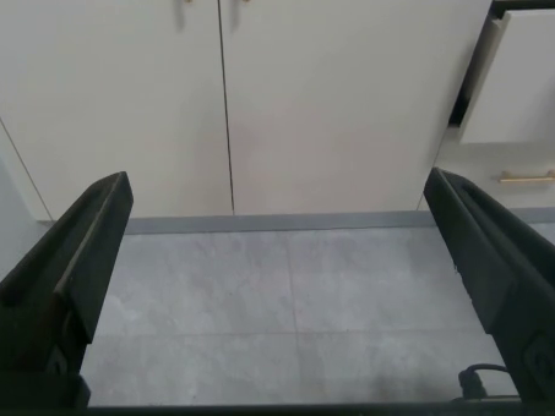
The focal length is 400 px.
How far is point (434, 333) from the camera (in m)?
0.83
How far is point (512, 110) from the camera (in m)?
0.73
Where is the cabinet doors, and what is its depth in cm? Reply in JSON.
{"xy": [351, 86], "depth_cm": 69.3}
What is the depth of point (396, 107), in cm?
72.5
